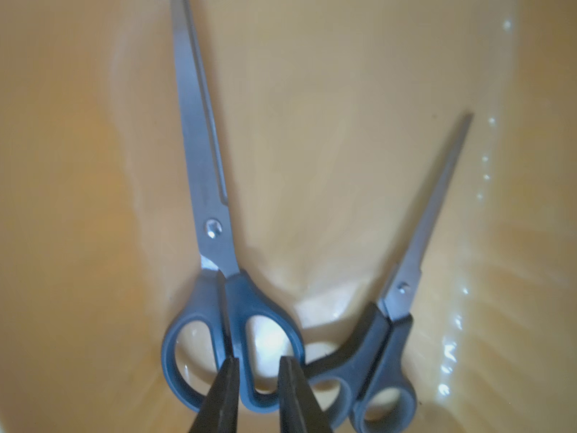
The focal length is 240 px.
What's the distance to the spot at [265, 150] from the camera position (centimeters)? About 10.0 centimeters
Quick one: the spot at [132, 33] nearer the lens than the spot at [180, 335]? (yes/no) Yes
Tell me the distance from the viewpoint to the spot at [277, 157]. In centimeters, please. About 10.1 centimeters
